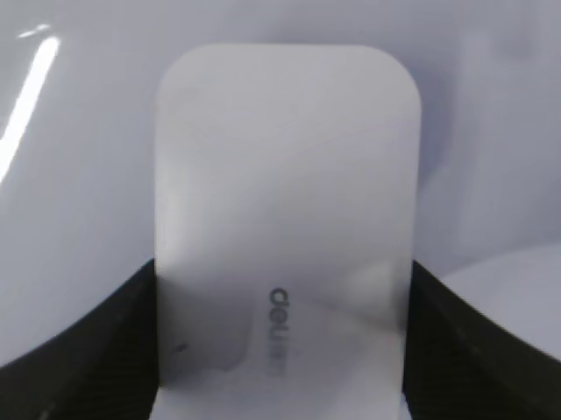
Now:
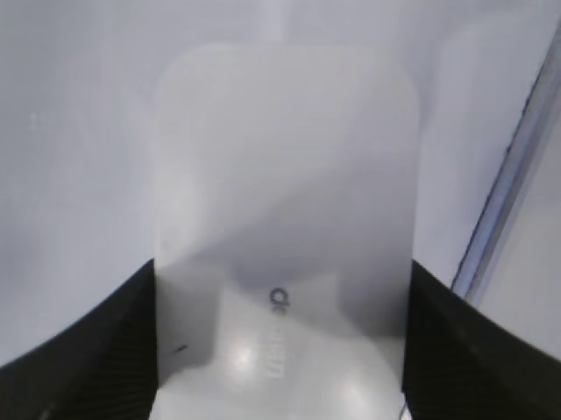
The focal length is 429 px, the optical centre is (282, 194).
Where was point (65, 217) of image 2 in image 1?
out of view
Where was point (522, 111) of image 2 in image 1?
out of view
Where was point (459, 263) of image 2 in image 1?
out of view
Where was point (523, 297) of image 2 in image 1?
out of view
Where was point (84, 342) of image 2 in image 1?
on the gripper
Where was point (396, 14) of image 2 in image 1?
out of view
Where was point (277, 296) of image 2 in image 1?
moved
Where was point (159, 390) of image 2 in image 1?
moved
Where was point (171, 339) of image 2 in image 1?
moved
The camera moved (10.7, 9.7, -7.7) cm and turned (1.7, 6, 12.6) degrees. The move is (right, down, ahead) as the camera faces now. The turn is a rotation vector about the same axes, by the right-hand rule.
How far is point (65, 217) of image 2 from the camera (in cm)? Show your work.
In image 1: out of view, so can't triangulate
Estimated depth ≈ 23.7 cm
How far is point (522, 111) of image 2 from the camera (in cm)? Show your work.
In image 1: out of view, so can't triangulate
Estimated depth ≈ 24.4 cm
